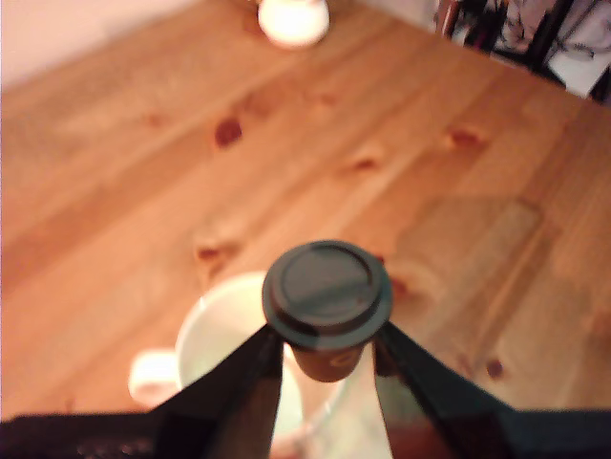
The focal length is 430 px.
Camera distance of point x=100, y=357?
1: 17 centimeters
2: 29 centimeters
2

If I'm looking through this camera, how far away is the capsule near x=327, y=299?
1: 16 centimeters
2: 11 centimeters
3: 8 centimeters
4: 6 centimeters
2

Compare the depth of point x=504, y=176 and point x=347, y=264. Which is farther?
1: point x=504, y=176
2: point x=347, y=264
1

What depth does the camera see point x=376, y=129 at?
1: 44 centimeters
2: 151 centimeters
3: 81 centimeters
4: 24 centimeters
1

